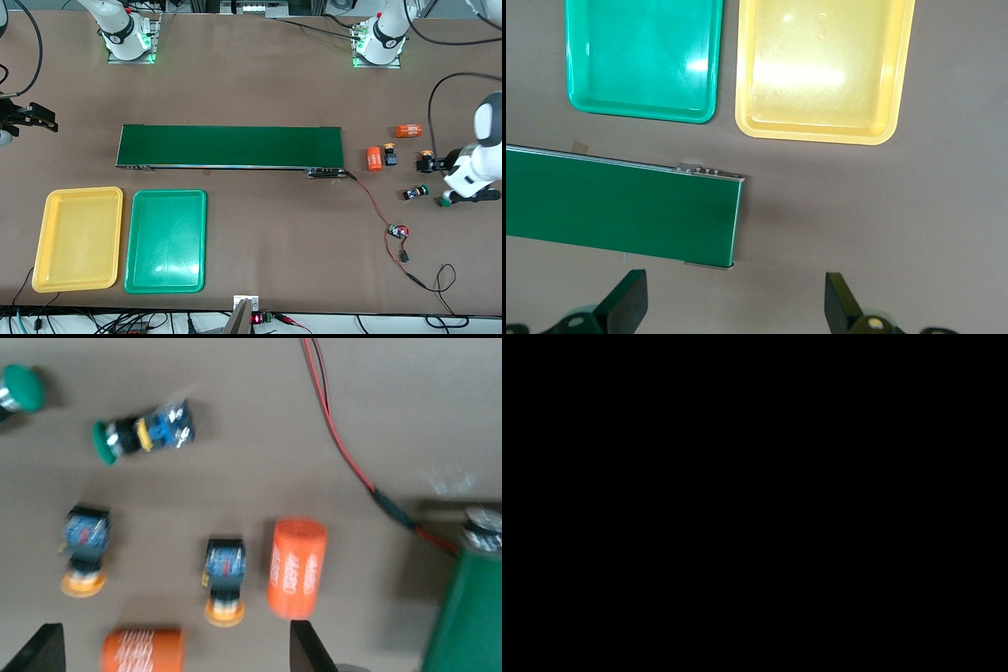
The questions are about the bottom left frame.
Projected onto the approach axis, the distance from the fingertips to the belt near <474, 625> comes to 148 mm.
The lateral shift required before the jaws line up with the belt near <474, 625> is 236 mm right.
